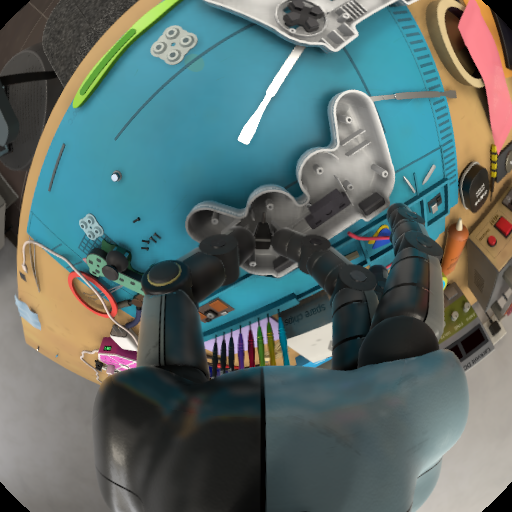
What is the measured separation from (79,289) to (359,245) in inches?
14.39

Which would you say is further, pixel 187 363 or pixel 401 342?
pixel 187 363

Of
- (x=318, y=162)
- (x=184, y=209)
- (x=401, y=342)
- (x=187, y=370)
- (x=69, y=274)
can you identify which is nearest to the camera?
(x=401, y=342)

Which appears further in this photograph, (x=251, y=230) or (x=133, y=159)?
(x=251, y=230)

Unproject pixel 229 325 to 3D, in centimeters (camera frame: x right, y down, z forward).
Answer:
(-3.5, 9.1, 25.8)

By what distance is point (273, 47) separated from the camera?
3.19 inches

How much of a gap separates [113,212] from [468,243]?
1.464 feet

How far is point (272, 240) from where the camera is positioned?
0.153m

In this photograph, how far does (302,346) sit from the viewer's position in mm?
237

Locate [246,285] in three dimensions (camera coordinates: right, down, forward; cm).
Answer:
(-1.0, 3.1, 21.8)

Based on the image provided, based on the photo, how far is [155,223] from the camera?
0.528 feet

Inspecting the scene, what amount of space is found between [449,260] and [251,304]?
0.933 ft

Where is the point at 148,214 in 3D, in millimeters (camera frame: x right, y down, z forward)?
(-90, -35, 155)

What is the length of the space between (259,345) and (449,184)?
27.2 cm

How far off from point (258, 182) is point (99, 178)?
0.132 meters

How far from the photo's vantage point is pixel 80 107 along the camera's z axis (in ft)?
0.278

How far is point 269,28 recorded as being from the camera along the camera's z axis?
0.065 m

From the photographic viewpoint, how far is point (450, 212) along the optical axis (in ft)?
0.555

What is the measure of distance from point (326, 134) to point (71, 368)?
3.870 ft

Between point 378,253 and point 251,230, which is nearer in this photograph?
point 251,230

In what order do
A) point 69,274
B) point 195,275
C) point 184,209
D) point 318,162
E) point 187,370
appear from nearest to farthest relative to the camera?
1. point 187,370
2. point 195,275
3. point 318,162
4. point 184,209
5. point 69,274

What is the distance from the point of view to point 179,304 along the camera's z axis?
0.087 metres

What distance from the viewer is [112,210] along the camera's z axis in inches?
5.80
